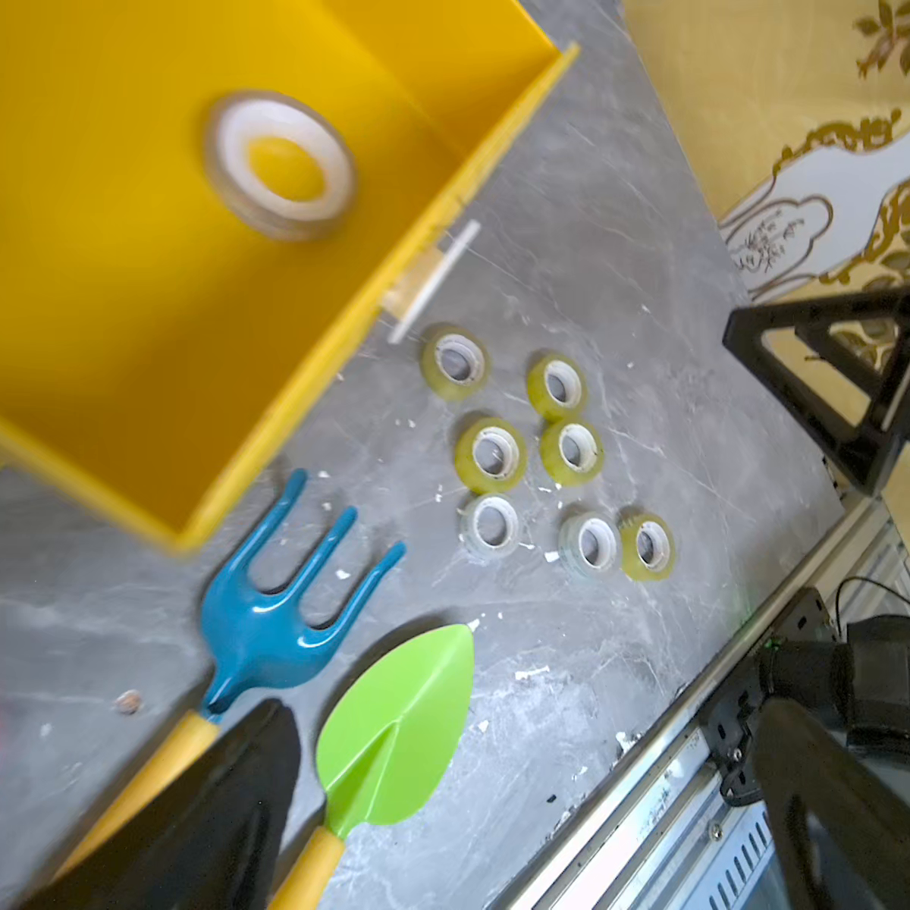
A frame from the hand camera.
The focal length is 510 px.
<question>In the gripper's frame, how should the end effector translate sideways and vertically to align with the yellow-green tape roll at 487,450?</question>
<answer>left 2.2 centimetres, down 8.3 centimetres</answer>
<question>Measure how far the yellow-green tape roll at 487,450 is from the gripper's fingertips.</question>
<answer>27.7 centimetres</answer>
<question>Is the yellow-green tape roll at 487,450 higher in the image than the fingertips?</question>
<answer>yes</answer>
